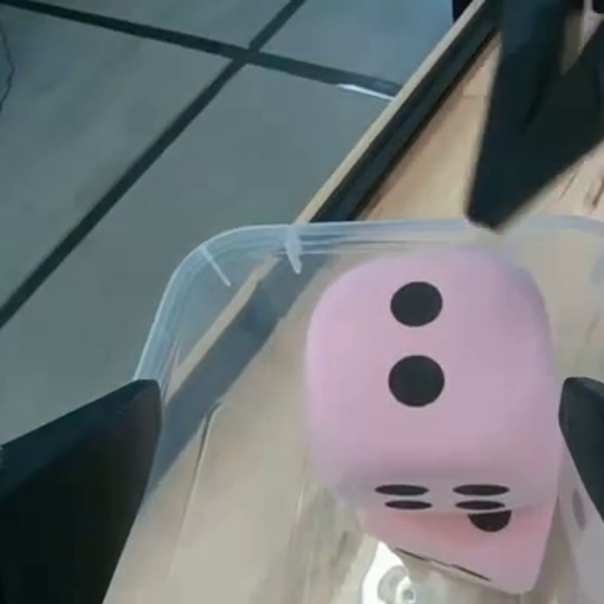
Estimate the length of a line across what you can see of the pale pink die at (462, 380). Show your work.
Real size ≈ 7.5 cm
Edges: (307, 391), (554, 375)
Size in pixels = √((554 - 307)² + (391 - 375)²) = 248 px
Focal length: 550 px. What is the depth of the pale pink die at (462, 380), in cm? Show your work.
Depth = focal length × real size / size in pixels = 550 × 7.5 / 248 = 16.6 cm
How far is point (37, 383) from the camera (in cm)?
156.9
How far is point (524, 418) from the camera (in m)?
0.156
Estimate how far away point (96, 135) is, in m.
2.168
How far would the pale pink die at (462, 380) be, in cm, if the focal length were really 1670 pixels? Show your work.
Depth = focal length × real size / size in pixels = 1670 × 7.5 / 248 = 50.5 cm
